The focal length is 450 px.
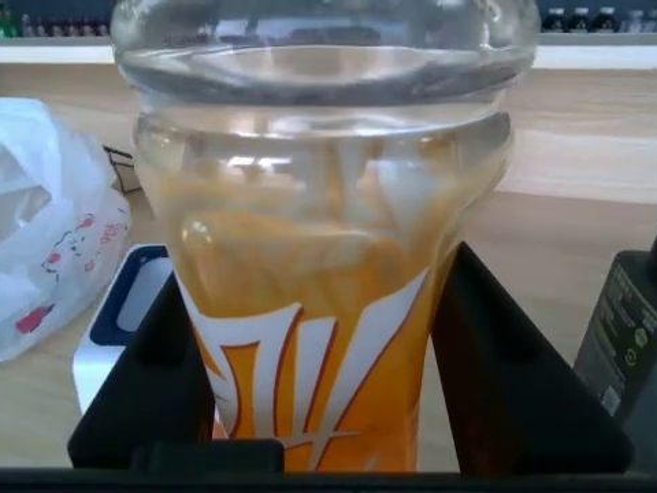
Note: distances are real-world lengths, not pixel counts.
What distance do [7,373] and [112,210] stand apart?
18.2cm

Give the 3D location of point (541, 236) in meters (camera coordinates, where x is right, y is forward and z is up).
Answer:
(0.216, 0.477, 0.010)

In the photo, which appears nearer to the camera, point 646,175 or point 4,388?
point 4,388

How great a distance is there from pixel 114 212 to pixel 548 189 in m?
0.49

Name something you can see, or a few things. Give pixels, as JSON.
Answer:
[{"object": "dark grey labelled container", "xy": [656, 356]}]

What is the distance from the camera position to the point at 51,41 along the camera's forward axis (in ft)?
1.77

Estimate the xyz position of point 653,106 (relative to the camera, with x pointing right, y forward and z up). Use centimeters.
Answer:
(33.2, 49.0, 14.4)

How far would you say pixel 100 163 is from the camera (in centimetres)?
42.9

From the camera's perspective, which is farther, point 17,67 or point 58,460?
point 17,67

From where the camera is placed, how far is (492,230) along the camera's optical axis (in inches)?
19.16

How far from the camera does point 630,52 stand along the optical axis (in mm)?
407

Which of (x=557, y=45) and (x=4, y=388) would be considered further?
(x=557, y=45)

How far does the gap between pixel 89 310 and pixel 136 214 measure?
0.18 meters

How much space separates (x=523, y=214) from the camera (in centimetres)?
51.7

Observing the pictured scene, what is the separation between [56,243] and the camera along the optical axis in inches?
13.65

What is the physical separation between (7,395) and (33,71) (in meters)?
0.55

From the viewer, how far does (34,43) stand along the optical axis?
1.751ft

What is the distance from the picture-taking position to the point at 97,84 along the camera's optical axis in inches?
24.57
